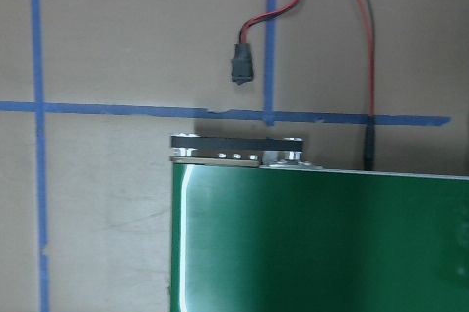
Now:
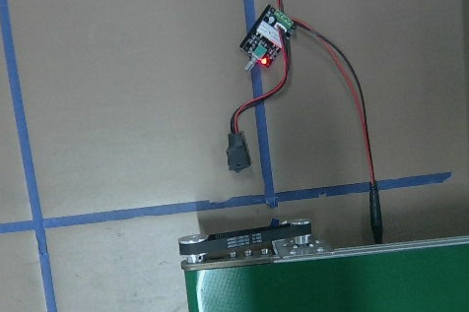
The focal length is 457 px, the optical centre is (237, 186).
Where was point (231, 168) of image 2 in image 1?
[233, 79]
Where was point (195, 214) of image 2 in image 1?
[192, 120]
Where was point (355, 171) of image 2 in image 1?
[355, 102]
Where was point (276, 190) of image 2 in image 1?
[275, 109]
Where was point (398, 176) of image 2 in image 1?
[397, 113]
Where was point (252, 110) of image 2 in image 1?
[262, 25]
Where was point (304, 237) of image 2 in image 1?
[295, 153]
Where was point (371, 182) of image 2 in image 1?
[370, 115]
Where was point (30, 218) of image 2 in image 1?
[32, 100]
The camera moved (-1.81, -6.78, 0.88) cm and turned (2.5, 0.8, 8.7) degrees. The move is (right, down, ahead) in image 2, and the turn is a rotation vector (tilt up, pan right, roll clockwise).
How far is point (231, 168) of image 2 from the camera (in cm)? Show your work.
Match in image 1: (233, 79)
Lens distortion: small
With the camera's turn undone = (233, 79) rotated by (-2.5, -0.8, -8.7) degrees = (212, 102)
Disparity in y = 102 - 168 = -66 px
Pixels from centre = 102 - 186 = -84 px
Depth = (focal length * move down - pixels from centre * move ahead) / disparity = (457 * (-6.78) - (-84) * 0.88) / (-66) = (-3098.46 - (-73.92)) / (-66) = -3024.54 / (-66) = 45.8 cm
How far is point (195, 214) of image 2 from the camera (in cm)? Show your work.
Match in image 1: (192, 120)
Lens distortion: small
With the camera's turn undone = (192, 120) rotated by (-2.5, -0.8, -8.7) degrees = (178, 148)
Disparity in y = 148 - 214 = -66 px
Pixels from centre = 148 - 186 = -38 px
Depth = (focal length * move down - pixels from centre * move ahead) / disparity = (457 * (-6.78) - (-38) * 0.88) / (-66) = (-3098.46 - (-33.44)) / (-66) = -3065.02 / (-66) = 46.4 cm
